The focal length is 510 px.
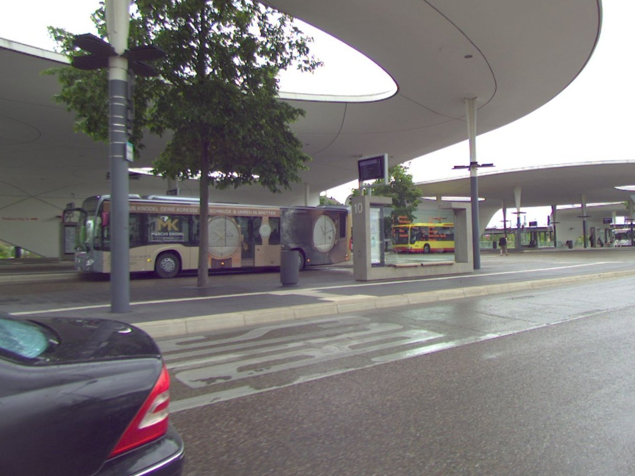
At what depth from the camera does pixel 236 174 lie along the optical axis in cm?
1301

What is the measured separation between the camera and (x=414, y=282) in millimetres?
13747

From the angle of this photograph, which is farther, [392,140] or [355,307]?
[392,140]

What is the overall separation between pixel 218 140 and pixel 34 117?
49.2 ft

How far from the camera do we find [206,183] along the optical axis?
643 inches

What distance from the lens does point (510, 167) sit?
46.8m

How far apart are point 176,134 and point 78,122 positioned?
3.44m

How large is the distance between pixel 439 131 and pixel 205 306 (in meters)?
21.8

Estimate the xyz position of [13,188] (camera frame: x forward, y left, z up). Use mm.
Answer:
(41634, 24598, 3891)

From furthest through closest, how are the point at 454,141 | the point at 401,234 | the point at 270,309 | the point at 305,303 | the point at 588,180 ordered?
the point at 588,180 > the point at 454,141 > the point at 401,234 > the point at 305,303 > the point at 270,309

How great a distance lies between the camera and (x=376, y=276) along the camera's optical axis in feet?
50.2

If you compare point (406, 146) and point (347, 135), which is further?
point (406, 146)

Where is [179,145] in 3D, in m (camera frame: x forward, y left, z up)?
(15.08, 4.10, 2.65)

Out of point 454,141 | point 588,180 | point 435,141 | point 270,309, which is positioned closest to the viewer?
point 270,309

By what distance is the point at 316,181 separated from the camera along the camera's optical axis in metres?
47.4

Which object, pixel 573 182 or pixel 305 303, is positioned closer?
pixel 305 303

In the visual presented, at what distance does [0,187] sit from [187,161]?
34367 millimetres

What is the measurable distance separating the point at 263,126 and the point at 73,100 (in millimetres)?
5130

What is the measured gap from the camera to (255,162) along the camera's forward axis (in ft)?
43.2

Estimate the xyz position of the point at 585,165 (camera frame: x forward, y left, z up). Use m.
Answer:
(43.82, -23.72, 6.20)

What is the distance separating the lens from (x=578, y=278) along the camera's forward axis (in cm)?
1553

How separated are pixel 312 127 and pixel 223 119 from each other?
560 inches

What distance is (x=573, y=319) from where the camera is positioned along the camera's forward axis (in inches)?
338
